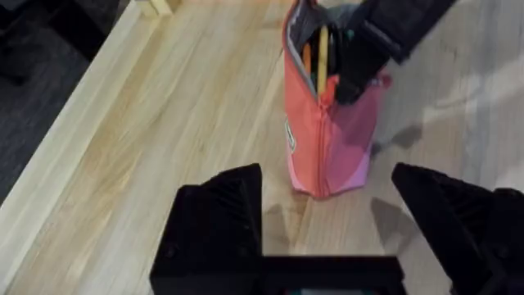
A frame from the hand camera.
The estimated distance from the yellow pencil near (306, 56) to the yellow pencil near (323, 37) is 3.0 cm.
